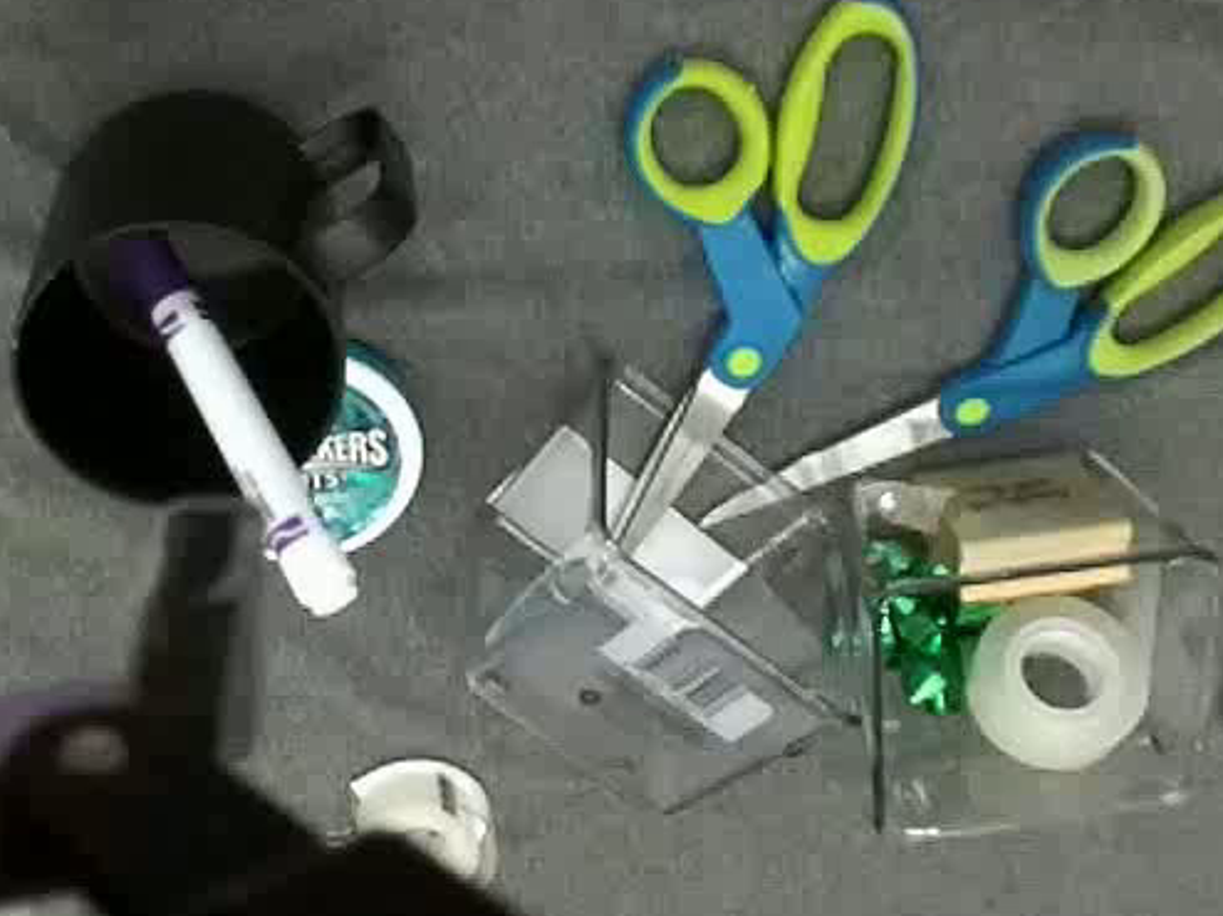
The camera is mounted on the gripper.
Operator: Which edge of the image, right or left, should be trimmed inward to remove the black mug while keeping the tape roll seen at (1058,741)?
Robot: Left
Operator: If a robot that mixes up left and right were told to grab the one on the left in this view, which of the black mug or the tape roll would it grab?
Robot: The tape roll
